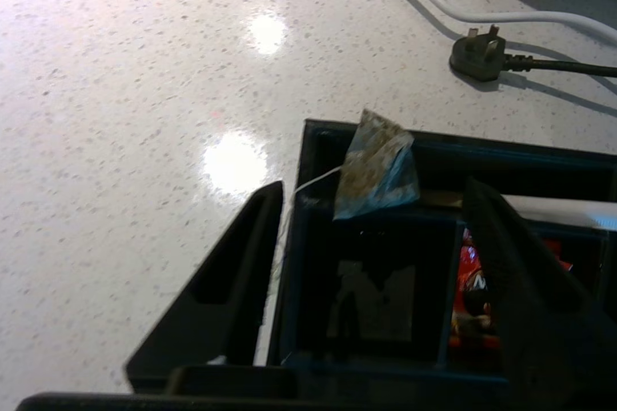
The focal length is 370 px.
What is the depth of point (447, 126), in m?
0.28
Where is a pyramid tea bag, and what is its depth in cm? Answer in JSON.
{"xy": [377, 165], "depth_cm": 15.9}
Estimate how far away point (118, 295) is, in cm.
24.0
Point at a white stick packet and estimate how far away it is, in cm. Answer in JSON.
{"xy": [596, 216], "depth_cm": 18.3}
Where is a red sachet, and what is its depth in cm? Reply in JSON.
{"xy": [473, 285], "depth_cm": 21.2}
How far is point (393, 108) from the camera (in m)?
0.28
